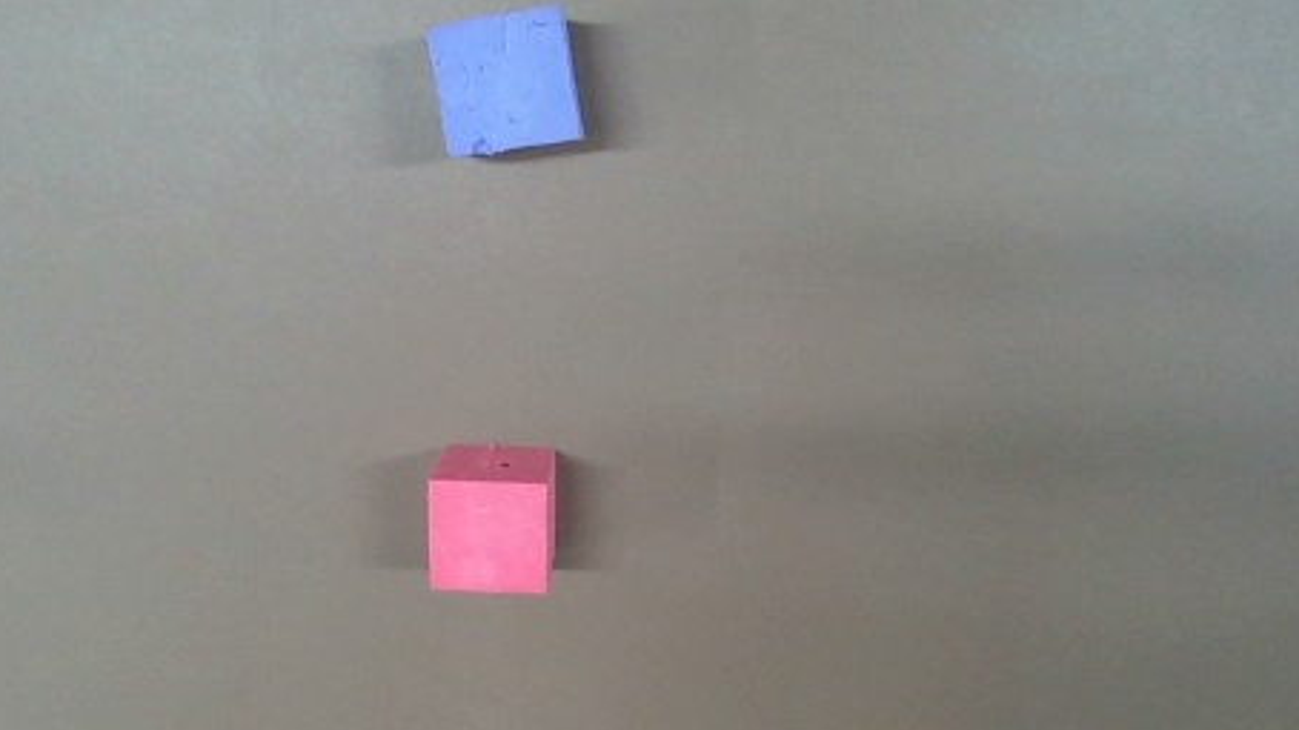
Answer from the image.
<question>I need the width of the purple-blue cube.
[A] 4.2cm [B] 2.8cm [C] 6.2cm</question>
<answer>C</answer>
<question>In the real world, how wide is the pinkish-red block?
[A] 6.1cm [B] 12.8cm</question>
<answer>A</answer>
